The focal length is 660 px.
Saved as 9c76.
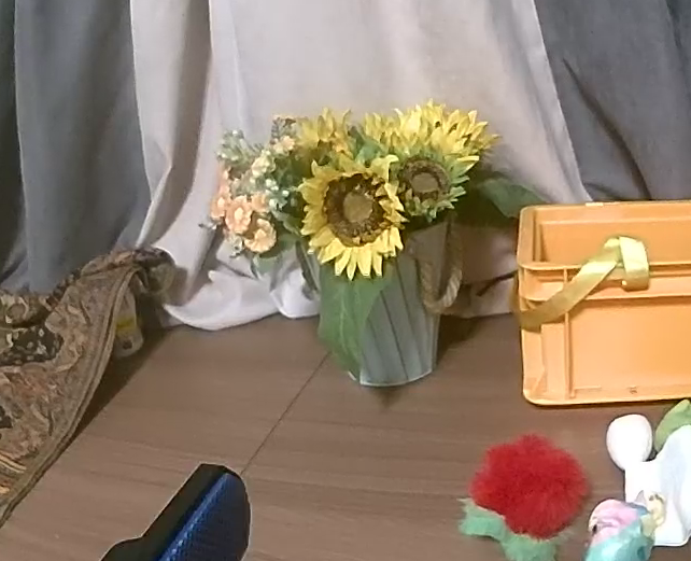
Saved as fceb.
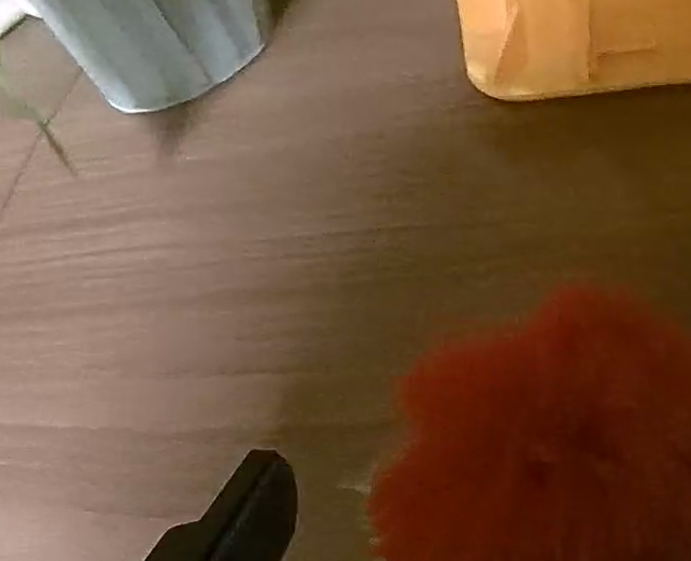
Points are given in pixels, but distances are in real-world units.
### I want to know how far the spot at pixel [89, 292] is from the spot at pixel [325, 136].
roughly 11.1 centimetres

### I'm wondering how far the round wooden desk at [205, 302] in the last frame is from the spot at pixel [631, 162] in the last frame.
roughly 15.3 centimetres

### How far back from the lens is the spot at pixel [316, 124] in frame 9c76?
Approximately 62.0 centimetres.

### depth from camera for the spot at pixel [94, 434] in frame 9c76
Somewhere near 66.4 centimetres.

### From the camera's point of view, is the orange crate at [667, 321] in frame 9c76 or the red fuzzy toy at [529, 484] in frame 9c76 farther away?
The orange crate is deeper.

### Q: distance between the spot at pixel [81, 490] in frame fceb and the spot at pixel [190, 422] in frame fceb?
4.5 centimetres or so.

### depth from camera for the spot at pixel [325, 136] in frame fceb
That's 25.8 centimetres.

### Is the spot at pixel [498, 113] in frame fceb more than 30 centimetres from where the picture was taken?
no

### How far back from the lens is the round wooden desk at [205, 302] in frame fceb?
Roughly 22.4 centimetres.

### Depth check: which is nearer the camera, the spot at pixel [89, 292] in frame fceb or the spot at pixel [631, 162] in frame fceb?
Going with the spot at pixel [631, 162] in frame fceb.

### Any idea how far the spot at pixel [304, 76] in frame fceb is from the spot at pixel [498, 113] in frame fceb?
My estimate is 9.5 centimetres.

